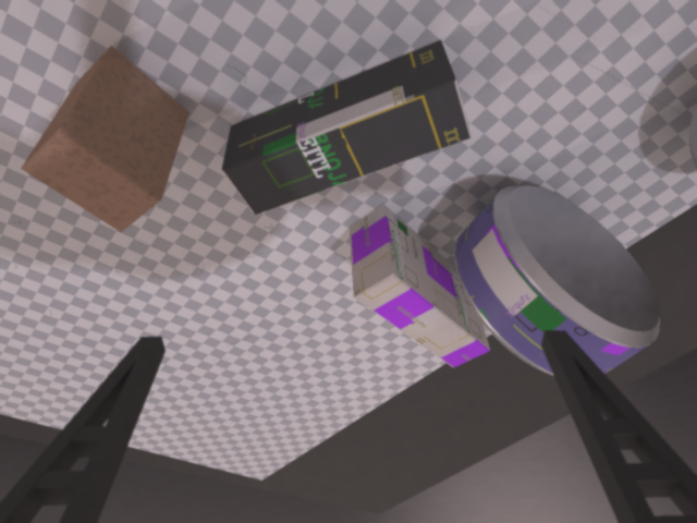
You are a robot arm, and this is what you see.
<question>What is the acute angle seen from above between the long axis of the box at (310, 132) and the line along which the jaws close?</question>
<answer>22°.</answer>
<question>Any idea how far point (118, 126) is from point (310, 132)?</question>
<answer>6 cm.</answer>
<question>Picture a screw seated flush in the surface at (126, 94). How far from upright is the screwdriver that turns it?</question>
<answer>90°.</answer>
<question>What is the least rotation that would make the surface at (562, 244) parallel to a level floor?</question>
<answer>90°.</answer>
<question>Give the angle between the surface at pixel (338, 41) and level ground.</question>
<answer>0°.</answer>
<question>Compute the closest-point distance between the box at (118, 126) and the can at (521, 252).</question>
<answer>12 cm.</answer>
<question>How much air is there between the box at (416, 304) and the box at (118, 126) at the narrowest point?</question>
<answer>9 cm.</answer>
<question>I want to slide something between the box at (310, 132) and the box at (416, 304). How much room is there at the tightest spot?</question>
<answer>4 cm.</answer>
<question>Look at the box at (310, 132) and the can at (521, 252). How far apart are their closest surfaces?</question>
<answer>4 cm.</answer>
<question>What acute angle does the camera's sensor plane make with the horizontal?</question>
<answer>46°.</answer>
